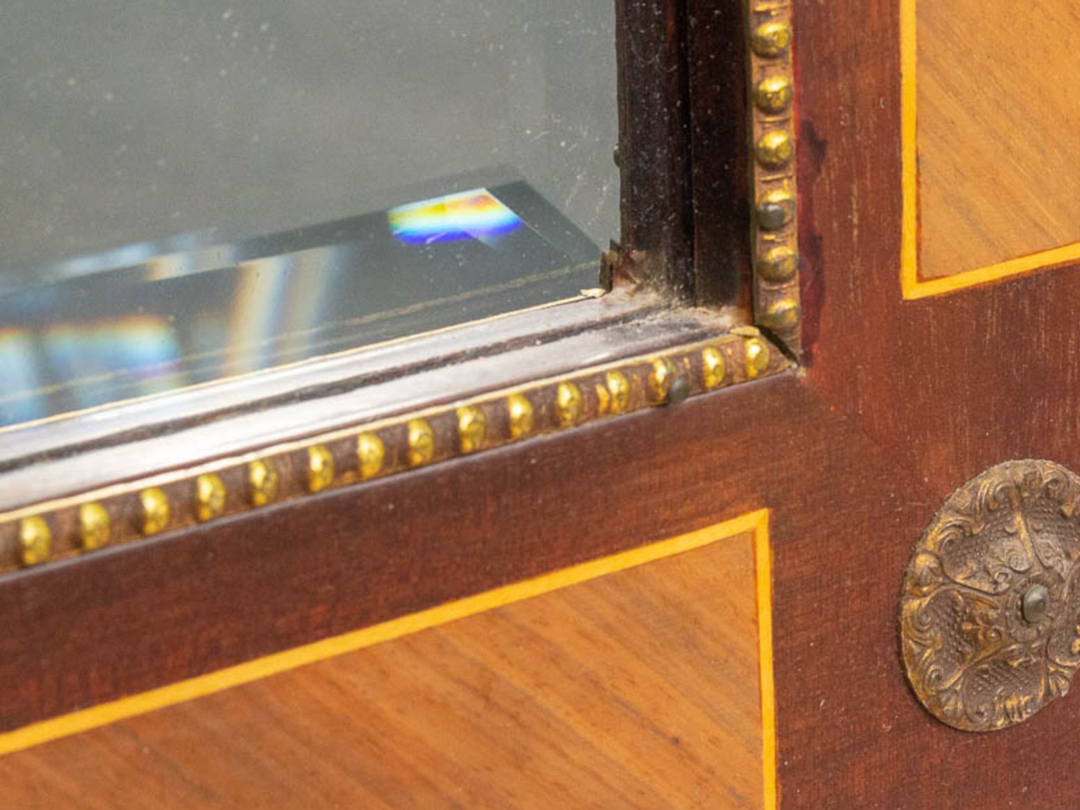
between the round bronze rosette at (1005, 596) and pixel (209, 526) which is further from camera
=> I'd go with the round bronze rosette at (1005, 596).
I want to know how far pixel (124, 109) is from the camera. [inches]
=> Around 16.4 in.
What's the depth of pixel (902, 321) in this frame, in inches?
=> That's 18.0 in.
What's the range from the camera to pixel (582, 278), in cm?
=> The depth is 44.6 cm.
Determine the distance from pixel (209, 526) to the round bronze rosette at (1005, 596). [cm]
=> Roughly 12.5 cm in a straight line.
